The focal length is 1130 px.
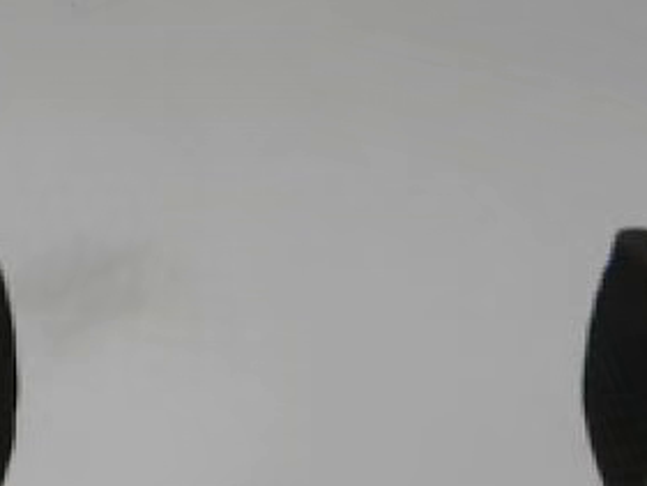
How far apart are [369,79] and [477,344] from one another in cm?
11.1

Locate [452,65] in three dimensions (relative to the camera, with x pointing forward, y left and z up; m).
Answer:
(0.421, -0.049, 0.067)

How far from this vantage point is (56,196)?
1.324 feet

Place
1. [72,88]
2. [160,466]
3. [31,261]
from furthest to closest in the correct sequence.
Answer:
[72,88]
[31,261]
[160,466]

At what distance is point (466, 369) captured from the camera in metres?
0.366

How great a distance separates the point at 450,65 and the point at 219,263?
4.56 inches

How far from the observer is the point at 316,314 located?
1.236 feet

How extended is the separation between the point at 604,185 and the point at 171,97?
0.528 feet

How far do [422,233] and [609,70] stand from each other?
0.324ft

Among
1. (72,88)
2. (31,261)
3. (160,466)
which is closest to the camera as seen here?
(160,466)

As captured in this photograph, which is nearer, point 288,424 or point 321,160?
point 288,424

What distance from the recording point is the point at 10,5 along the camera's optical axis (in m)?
0.448

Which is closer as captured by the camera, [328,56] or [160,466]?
[160,466]

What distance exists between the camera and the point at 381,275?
15.04 inches

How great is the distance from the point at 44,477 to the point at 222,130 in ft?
0.439

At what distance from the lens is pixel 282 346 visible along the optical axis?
372 millimetres

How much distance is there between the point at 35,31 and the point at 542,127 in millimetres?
200

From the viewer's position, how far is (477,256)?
383mm

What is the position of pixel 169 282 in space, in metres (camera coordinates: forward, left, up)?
(0.386, 0.052, -0.013)

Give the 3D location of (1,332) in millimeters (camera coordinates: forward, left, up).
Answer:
(117, 33, -9)

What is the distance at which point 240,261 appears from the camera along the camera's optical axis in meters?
0.388

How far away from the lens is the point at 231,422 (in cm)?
36.1

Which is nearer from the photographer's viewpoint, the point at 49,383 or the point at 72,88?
the point at 49,383
